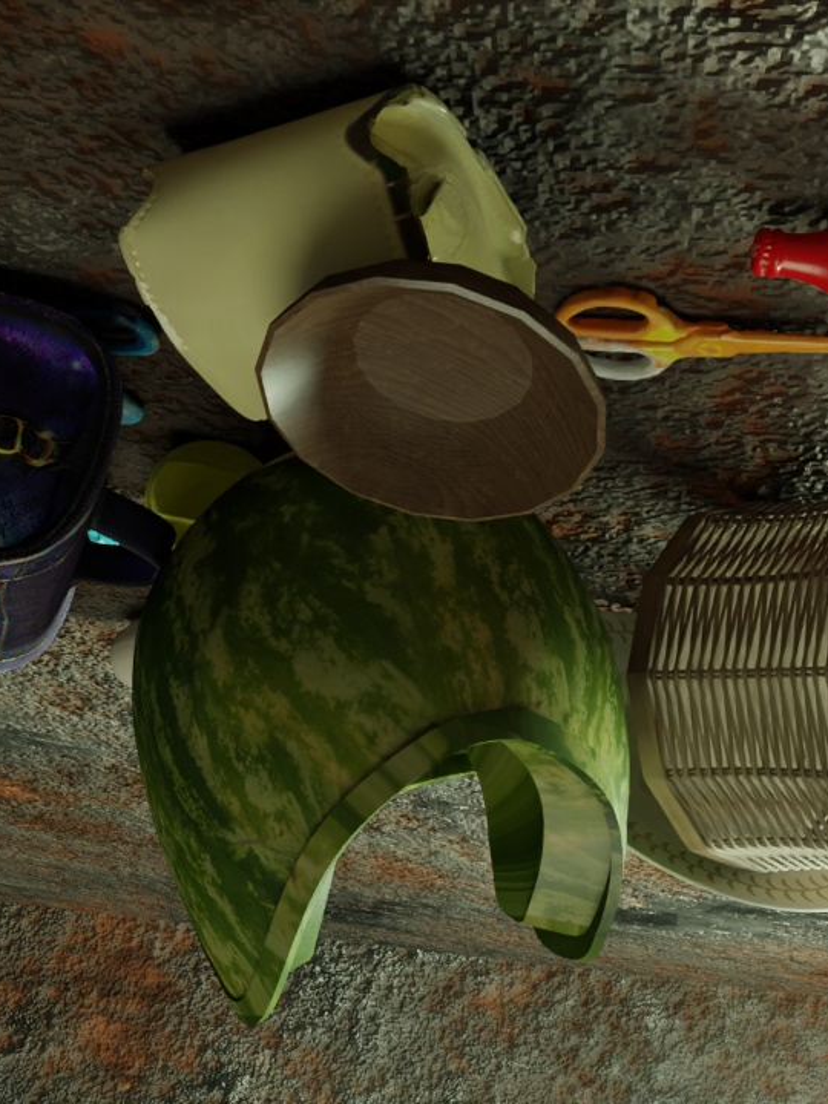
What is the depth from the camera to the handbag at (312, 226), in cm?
51.1
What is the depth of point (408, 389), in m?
0.453
